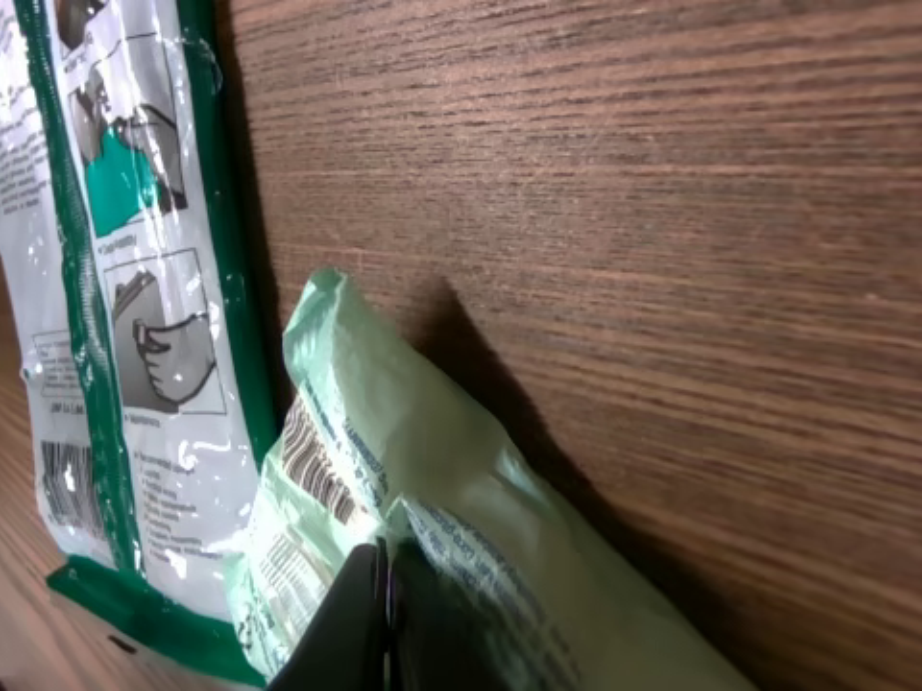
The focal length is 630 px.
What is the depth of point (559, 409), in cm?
9.9
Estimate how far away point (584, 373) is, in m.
0.10
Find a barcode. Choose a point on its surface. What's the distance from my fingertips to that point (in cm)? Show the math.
Where the fingertips would meet: pixel (388, 572), depth ~ 9.5 cm
Barcode: pixel (64, 457), depth ~ 20.7 cm
Ahead = object depth - fingertip depth = 20.7 - 9.5 = 11.2 cm
Right of the fingertips ~ -10.9 cm
Down from the fingertips ~ 0.3 cm
Distance = sqrt(ahead**2 + right**2 + down**2) = sqrt(11.2**2 + (-10.9)**2 + 0.3**2) = 15.6 cm
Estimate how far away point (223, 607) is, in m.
0.16
